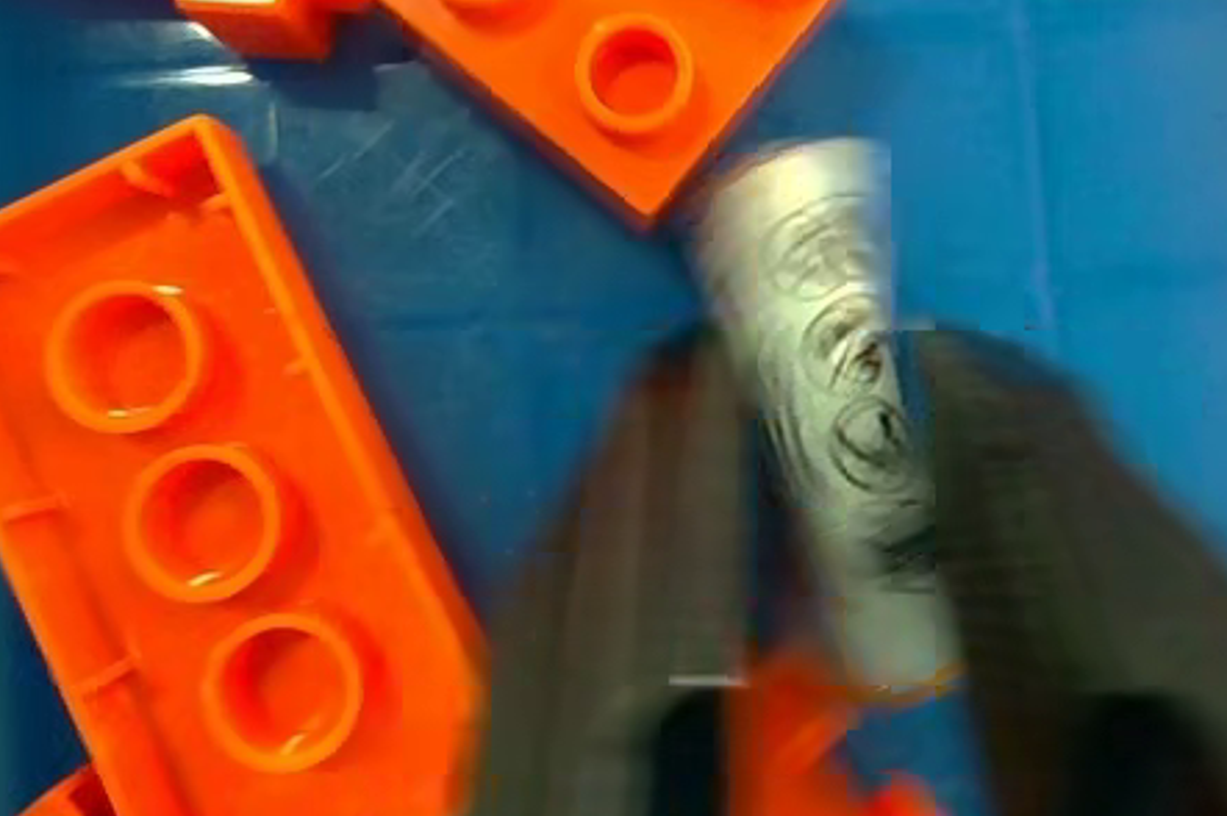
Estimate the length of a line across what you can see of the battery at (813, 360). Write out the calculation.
True span ≈ 4.6 cm
Opposite edges: (781, 148), (862, 686)
Span in pixels = √((862 - 781)² + (686 - 148)²) = 544 px
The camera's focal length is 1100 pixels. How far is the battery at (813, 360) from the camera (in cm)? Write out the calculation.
Distance = focal length · true span / span in pixels = 1100 · 4.6 / 544 = 9.3 cm
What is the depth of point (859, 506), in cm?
9.0
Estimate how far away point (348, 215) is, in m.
0.11
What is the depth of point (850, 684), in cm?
9.1
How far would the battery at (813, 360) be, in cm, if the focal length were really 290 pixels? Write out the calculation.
Distance = focal length · true span / span in pixels = 290 · 4.6 / 544 = 2.5 cm
